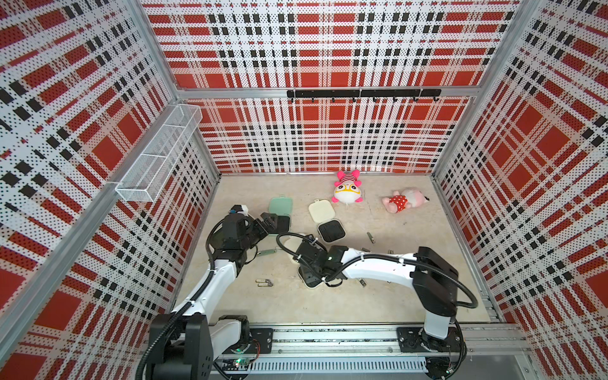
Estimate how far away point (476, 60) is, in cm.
84.5
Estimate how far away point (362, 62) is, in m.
0.85
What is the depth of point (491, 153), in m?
0.89
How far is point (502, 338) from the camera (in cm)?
76.4
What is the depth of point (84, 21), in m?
0.57
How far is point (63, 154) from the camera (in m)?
0.52
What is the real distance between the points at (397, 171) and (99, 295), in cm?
126.7
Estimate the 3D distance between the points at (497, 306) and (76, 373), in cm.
127.8
